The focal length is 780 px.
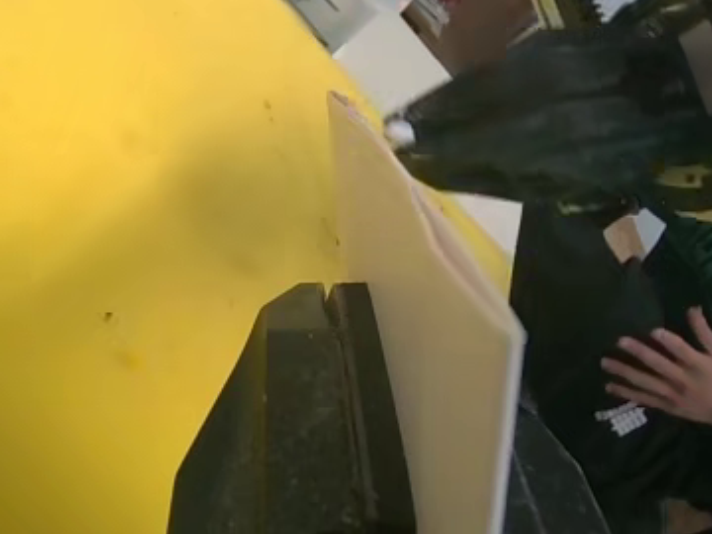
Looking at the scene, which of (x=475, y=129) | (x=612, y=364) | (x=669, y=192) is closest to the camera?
(x=475, y=129)

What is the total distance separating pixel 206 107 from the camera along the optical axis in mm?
282

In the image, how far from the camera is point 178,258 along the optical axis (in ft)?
0.742

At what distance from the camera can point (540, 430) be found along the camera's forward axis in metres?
0.070

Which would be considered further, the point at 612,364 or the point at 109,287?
the point at 612,364

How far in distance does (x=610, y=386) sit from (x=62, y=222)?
874 millimetres

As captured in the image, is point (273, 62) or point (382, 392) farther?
point (273, 62)

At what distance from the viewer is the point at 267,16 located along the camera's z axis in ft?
1.229

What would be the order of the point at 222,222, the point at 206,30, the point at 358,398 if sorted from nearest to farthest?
the point at 358,398 → the point at 222,222 → the point at 206,30

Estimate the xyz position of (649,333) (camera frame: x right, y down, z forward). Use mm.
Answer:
(347, 78, 960)

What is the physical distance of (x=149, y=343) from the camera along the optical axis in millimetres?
199

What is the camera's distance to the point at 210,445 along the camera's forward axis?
0.067 metres

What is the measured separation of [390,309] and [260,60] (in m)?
0.288

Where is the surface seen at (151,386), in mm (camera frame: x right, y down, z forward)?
(-51, 30, 192)

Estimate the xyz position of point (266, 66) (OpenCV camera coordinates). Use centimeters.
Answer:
(-4.0, -8.9, 34.1)

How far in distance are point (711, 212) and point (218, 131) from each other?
164 millimetres

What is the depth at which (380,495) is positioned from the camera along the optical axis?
62mm

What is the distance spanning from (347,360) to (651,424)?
1.031m

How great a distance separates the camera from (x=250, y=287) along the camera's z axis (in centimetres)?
24.6

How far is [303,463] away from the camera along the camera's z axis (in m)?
0.063

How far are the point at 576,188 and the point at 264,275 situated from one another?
0.119 metres

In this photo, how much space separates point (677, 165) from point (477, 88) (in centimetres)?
5.8
